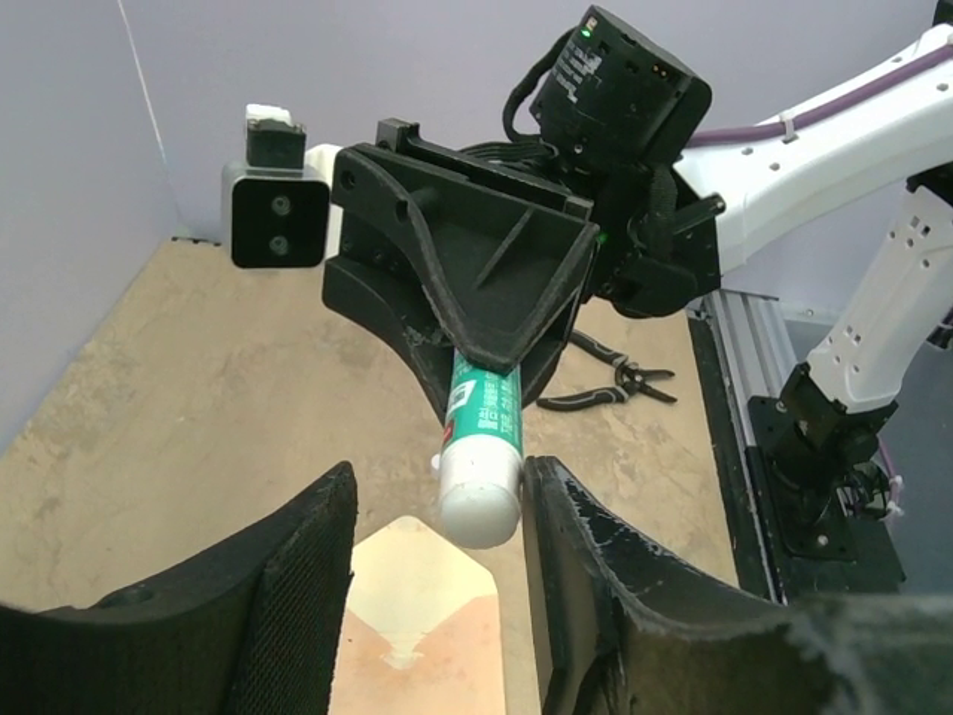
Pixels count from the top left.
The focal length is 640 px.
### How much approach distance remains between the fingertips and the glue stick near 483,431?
0.5 centimetres.

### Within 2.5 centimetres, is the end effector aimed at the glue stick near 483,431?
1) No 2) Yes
2

